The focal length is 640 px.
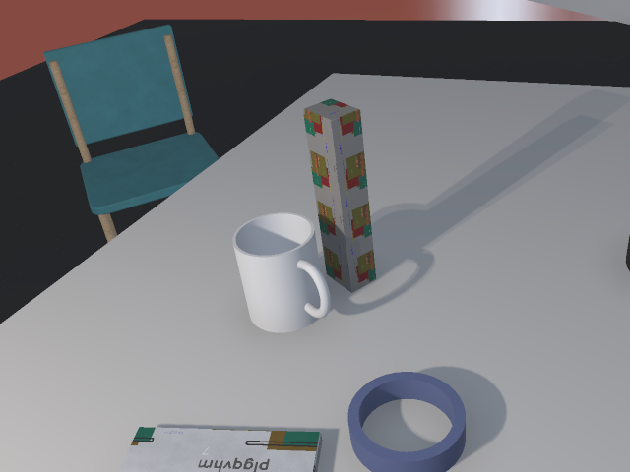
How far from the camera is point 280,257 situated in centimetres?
61.0

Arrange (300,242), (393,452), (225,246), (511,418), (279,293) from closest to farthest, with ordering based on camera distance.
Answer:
(393,452)
(511,418)
(279,293)
(300,242)
(225,246)

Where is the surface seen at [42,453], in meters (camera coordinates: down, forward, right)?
(0.190, 0.563, -0.237)

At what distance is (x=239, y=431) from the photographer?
21.32 inches

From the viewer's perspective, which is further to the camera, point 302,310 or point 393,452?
point 302,310

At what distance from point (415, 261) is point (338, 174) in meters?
0.170

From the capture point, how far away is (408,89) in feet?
3.937

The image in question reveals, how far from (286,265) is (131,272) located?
0.264 m

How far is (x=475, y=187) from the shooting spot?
0.861m

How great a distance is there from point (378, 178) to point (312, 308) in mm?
328

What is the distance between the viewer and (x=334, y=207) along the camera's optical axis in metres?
0.655

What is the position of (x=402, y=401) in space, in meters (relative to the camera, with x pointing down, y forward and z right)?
(0.144, 0.561, 0.076)

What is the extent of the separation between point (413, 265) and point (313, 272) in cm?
16.7

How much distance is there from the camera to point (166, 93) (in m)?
2.277

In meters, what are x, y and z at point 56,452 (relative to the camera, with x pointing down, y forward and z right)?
(0.189, 0.562, -0.225)

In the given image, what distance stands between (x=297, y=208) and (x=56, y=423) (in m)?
0.410

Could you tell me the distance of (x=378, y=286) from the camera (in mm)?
704

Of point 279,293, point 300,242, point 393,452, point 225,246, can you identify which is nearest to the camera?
point 393,452

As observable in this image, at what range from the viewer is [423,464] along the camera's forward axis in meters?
0.482

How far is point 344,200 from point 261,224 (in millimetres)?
96

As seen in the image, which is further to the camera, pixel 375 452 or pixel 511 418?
pixel 511 418

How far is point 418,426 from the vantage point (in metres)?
0.536

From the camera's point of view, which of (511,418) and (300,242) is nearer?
(511,418)
